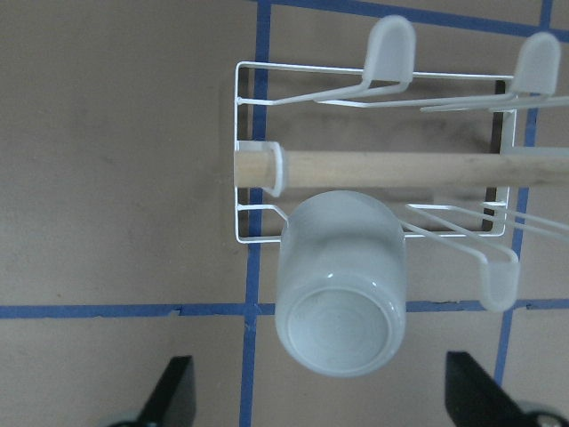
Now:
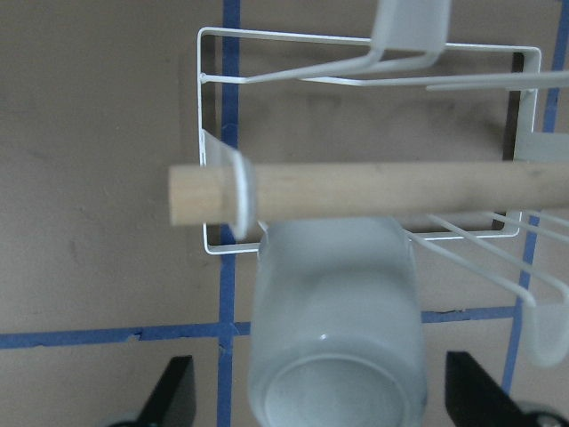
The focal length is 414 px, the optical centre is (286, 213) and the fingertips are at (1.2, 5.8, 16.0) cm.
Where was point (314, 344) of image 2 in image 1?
[324, 280]
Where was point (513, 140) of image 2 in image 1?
[497, 152]
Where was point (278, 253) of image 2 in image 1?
[298, 227]
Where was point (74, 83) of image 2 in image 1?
[137, 104]
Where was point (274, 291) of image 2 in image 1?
[295, 250]
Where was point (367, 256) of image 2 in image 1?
[364, 227]
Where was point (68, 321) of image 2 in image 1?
[123, 296]
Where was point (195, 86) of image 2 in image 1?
[232, 107]
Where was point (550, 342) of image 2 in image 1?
[501, 291]
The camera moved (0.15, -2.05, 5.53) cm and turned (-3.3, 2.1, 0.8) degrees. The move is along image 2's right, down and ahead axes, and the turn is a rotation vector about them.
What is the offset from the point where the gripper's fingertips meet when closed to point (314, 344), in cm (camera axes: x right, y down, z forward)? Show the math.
Match in image 1: (324, 280)
Lens distortion: small
Corrected for the turn = (324, 280) rotated by (3.3, -2.1, -0.8) degrees = (309, 255)
Shift in y = 255 - 344 = -89 px
Pixels from centre = 255 - 213 = 42 px
Depth = (focal length × move down - pixels from centre × move ahead) / shift = (414 × (-2.05) - 42 × 5.53) / (-89) = (-848.7 - 232.26) / (-89) = -1080.96 / (-89) = 12.1 cm
Right of the camera = (x - centre x) × depth / focal length = (314 - 286) × 12.1 / 414 = 0.8 cm
Down from the camera = (y - centre y) × depth / focal length = (344 - 213) × 12.1 / 414 = 3.8 cm
From the fingertips = (right, down, depth) - fingertips = (0.8, 3.8, 12.1) - (1.2, 5.8, 16.0) = (-0.4, -2.0, -3.9) cm
Between the fingers? no
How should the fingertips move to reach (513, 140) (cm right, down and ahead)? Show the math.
Match in image 1: (497, 152)
Lens distortion: small
Corrected for the turn = (497, 152) rotated by (3.3, -2.1, -0.8) degrees = (479, 126)
Shift in x = 479 - 513 = -34 px
Pixels from centre = 479 - 286 = 193 px
Depth = (focal length × move right - pixels from centre × move ahead) / shift = (414 × 0.15 - 193 × 5.53) / (-34) = (62.1 - 1067.29) / (-34) = -1005.19 / (-34) = 29.6 cm
Right of the camera = (x - centre x) × depth / focal length = (513 - 286) × 29.6 / 414 = 16.2 cm
Down from the camera = (y - centre y) × depth / focal length = (140 - 213) × 29.6 / 414 = -5.2 cm
From the fingertips = (right, down, depth) - fingertips = (16.2, -5.2, 29.6) - (1.2, 5.8, 16.0) = (15.0, -11.0, 13.6) cm
Between the fingers? no
